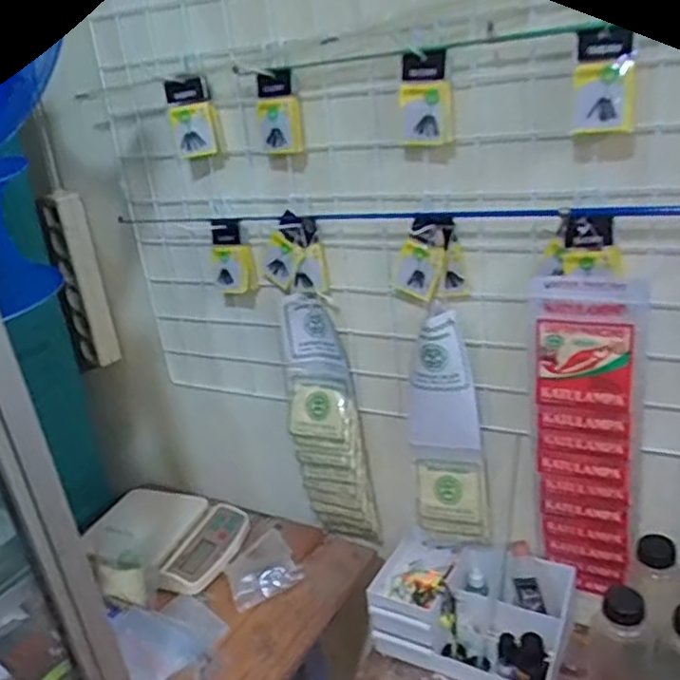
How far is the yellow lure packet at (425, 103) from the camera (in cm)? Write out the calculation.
Opposite edges: (421, 50), (431, 146)
Physical size ~ 10.2 cm
Size in the image = sqrt((431 - 421)**2 + (146 - 50)**2) = 97 px
Focal length ~ 680 px
Distance = focal length * physical size / size in the image = 680 * 10.2 / 97 = 71.5 cm
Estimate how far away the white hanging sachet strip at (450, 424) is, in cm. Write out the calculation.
Opposite edges: (433, 304), (457, 542)
Physical size ~ 30.3 cm
Size in the image = sqrt((457 - 433)**2 + (542 - 304)**2) = 239 px
Distance = focal length * physical size / size in the image = 680 * 30.3 / 239 = 86.2 cm
